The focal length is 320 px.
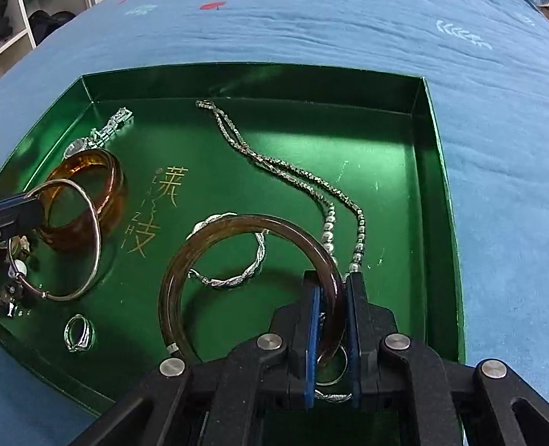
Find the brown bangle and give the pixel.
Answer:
(249,284)

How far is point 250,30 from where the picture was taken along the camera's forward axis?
0.328m

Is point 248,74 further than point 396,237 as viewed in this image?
Yes

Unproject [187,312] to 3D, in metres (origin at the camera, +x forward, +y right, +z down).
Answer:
(0.139, -0.041, 0.041)

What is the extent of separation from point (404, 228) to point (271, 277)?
7.2 centimetres

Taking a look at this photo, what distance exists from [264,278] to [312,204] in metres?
0.048

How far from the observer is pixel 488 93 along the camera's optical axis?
229mm

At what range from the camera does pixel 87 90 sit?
24.5 centimetres

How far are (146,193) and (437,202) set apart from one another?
6.39 inches

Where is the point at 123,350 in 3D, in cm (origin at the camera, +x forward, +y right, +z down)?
(13.0, -7.4, 6.1)

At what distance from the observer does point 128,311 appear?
0.465 ft

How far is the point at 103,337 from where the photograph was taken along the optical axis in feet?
0.440

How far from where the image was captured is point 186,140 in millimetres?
206

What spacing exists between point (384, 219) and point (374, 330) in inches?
3.33

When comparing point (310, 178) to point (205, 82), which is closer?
point (310, 178)

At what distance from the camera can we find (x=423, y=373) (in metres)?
0.062

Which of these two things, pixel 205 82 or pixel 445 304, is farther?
pixel 205 82

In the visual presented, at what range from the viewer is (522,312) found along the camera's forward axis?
0.117m
